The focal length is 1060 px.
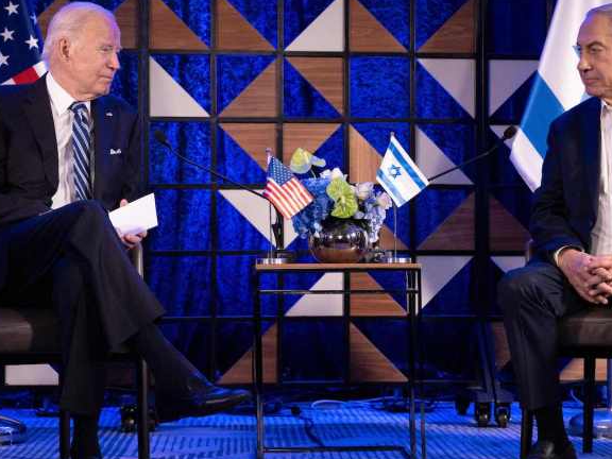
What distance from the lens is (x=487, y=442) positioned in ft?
13.4

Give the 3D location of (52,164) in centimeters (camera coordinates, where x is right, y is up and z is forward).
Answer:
(-85, 22, 360)

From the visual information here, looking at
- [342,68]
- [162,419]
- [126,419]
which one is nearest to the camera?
[162,419]

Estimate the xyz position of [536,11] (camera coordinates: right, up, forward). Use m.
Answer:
(1.15, 1.09, 5.26)

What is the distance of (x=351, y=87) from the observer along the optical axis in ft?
17.2

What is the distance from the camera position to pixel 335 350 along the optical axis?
17.2 feet

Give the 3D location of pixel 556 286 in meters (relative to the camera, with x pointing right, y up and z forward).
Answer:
(0.81, -0.18, 3.39)

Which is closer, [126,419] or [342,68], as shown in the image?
[126,419]

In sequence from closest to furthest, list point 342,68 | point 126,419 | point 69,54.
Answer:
point 69,54 < point 126,419 < point 342,68

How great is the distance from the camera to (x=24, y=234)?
3.23 metres

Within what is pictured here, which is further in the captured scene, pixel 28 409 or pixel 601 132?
pixel 28 409

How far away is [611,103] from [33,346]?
2154 millimetres

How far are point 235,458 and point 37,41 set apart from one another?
2.18 meters

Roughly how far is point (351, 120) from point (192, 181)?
2.74 feet

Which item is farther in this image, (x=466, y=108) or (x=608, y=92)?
(x=466, y=108)

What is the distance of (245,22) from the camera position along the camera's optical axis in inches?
205

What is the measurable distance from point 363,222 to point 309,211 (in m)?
0.19

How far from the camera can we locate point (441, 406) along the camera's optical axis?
5147 mm

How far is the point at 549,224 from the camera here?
3663 millimetres

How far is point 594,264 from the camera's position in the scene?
333 cm

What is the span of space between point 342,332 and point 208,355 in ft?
2.19

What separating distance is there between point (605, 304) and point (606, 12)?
1.08m

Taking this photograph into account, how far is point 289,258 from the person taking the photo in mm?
3807
